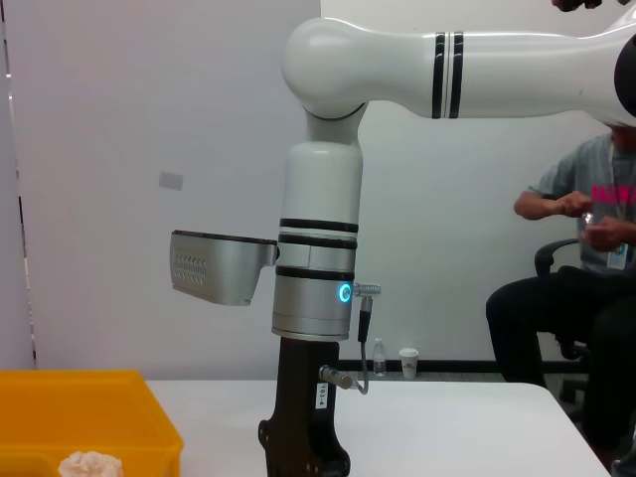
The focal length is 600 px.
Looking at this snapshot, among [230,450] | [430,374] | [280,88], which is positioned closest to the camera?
[230,450]

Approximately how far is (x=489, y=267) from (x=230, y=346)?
195.2 centimetres

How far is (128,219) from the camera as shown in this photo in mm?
793

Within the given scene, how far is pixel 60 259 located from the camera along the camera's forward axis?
2.638ft

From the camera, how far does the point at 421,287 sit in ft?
8.549

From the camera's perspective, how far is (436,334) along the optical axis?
2662 mm

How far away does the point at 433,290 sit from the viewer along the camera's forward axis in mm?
2607

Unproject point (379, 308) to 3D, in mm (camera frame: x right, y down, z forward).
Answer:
(300, 298, 2653)

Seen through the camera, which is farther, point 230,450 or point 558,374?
point 558,374

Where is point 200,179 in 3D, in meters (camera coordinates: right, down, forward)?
(-0.143, -0.080, 0.782)

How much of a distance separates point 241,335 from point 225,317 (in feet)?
0.109

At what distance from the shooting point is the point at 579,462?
0.554 meters

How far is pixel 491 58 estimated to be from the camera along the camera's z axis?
39.1cm

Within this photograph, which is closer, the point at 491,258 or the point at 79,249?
the point at 79,249

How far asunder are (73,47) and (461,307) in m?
2.153

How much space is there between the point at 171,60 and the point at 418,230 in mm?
1889

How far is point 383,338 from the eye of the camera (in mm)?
2708

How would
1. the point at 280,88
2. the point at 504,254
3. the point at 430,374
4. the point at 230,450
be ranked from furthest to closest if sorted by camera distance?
the point at 430,374 → the point at 504,254 → the point at 280,88 → the point at 230,450

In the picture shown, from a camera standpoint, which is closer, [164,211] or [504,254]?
[164,211]

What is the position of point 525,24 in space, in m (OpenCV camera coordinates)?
(0.812, -0.822, 2.316)

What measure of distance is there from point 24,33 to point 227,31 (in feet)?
0.825

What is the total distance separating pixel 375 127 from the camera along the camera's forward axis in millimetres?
2429

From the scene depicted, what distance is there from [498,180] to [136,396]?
7.290 feet
